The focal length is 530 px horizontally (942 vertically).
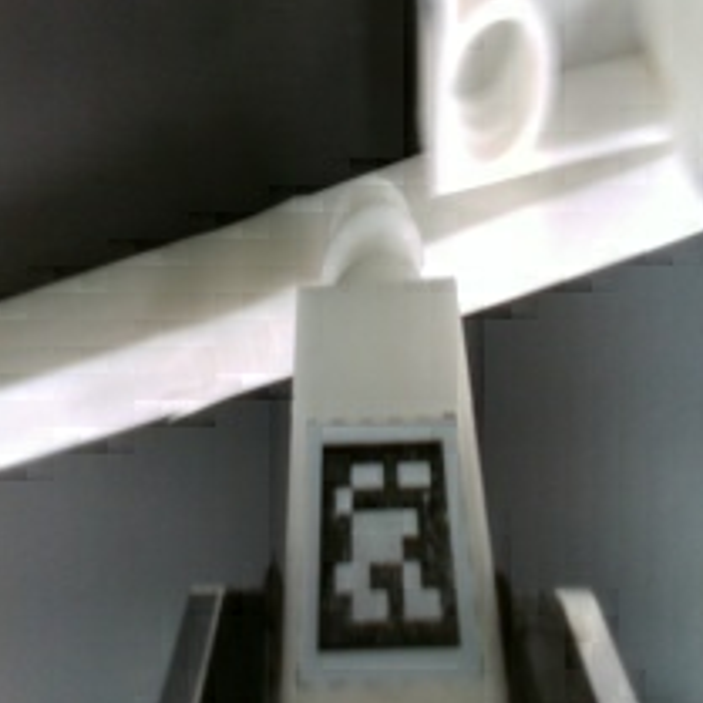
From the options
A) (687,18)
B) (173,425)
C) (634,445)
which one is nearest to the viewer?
(687,18)

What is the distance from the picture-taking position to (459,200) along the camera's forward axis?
6.91 inches

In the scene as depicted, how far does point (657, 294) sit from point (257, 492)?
185 mm

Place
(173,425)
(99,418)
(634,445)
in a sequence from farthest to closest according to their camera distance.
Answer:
1. (634,445)
2. (173,425)
3. (99,418)

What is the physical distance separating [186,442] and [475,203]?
141 mm

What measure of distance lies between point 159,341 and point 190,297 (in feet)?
0.043

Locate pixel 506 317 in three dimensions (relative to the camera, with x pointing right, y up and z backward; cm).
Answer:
(6.6, 0.8, -22.5)

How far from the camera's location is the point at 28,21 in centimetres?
16.6

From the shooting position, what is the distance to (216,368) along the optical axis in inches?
7.20

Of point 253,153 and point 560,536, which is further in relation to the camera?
point 560,536

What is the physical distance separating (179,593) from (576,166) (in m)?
0.220

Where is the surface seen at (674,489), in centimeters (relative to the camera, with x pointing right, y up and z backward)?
(16.8, -4.0, -27.6)

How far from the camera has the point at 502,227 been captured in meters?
0.170

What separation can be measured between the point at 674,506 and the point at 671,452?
26 mm

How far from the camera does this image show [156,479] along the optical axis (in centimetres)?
24.6

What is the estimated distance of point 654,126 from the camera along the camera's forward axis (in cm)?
16.4

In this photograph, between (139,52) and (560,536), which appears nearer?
(139,52)

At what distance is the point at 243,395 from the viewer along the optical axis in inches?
9.07

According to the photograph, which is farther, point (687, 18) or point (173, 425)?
point (173, 425)

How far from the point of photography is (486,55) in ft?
0.568

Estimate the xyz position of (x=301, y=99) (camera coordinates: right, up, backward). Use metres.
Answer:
(-0.017, 0.048, -0.180)

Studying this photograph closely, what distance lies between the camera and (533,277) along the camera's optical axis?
0.179 m

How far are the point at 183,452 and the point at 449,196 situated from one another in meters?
0.138
